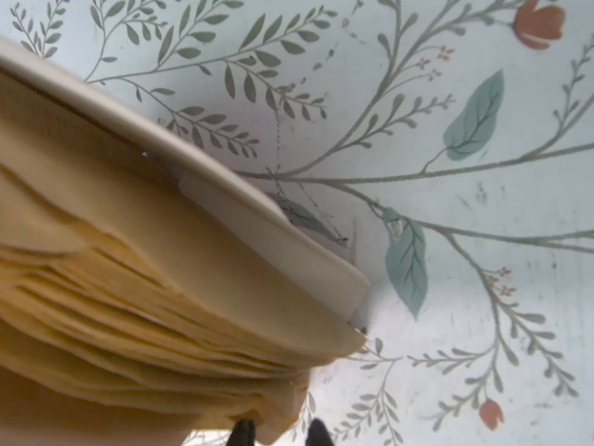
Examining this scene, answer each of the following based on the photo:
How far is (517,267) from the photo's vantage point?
0.128 meters

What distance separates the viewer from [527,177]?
127mm

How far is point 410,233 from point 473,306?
0.034 meters

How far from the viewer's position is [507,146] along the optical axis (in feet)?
0.421

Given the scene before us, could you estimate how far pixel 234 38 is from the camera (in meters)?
0.144

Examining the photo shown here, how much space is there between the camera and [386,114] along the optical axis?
135 millimetres

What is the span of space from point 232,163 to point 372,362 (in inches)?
3.75

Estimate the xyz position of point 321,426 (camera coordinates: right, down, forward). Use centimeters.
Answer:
(0.6, 5.0, 8.7)

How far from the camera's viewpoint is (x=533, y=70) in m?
0.127

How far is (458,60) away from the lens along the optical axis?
5.14 inches

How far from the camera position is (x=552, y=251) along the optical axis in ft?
0.414

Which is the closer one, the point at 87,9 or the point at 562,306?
the point at 562,306

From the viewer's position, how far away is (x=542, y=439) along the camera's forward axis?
0.417 feet

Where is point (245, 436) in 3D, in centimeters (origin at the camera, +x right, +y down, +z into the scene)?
(-1.3, 4.9, 8.2)

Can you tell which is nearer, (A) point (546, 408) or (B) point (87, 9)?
(A) point (546, 408)

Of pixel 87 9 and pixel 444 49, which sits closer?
pixel 444 49

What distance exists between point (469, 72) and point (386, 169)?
0.139 ft

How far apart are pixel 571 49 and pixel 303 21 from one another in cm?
9.4

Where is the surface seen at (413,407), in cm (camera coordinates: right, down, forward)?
(4.5, 6.8, 13.4)

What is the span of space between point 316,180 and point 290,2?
6.6 centimetres

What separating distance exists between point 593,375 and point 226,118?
164 mm
